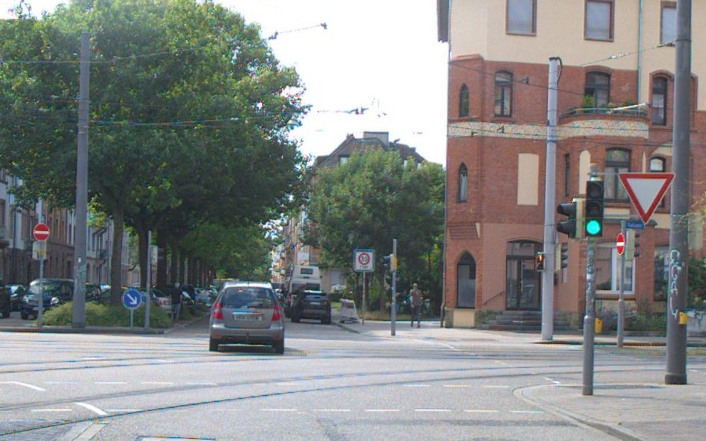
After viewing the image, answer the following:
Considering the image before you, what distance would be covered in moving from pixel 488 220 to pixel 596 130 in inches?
218

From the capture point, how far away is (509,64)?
2001 inches

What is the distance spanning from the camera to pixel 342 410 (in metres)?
15.0

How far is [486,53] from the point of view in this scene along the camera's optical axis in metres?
50.5

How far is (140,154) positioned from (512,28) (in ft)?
56.8

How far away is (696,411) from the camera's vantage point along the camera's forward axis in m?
15.3

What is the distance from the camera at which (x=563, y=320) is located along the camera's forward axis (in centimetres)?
4947

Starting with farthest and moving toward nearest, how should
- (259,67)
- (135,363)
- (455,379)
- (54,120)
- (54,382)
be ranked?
(259,67), (54,120), (135,363), (455,379), (54,382)

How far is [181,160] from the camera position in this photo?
4376 centimetres

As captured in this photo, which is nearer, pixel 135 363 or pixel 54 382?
pixel 54 382

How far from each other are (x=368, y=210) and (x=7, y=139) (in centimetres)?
3388

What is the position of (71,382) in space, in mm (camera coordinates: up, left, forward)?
(-2285, 4161, 17369)

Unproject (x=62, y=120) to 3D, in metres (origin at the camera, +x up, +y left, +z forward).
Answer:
(3.43, 10.42, 42.51)

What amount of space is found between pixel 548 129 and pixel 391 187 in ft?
101

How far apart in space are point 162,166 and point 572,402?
3150 centimetres

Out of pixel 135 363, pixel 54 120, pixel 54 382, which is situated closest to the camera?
pixel 54 382

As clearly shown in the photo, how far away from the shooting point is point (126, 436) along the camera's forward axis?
1166 cm

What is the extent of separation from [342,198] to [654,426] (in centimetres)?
5984

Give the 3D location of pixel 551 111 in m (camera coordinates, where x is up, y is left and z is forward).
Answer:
(4.36, -8.31, 51.07)

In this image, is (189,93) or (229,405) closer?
(229,405)

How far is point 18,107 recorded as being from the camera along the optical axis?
4191 cm

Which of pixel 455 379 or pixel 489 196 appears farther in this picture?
pixel 489 196

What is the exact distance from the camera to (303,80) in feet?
201
